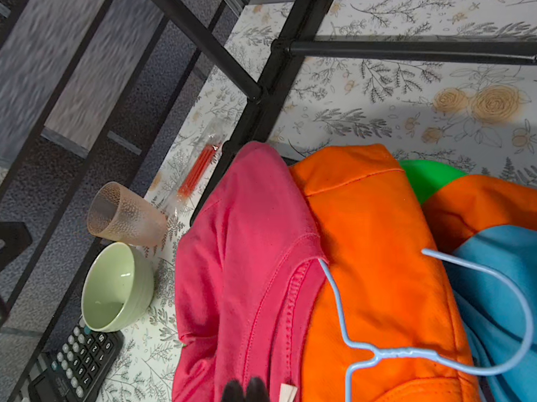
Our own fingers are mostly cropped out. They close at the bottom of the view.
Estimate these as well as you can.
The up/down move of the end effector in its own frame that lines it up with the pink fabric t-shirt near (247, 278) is 11 cm down.
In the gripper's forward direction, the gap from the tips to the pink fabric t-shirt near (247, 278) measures 19 cm.
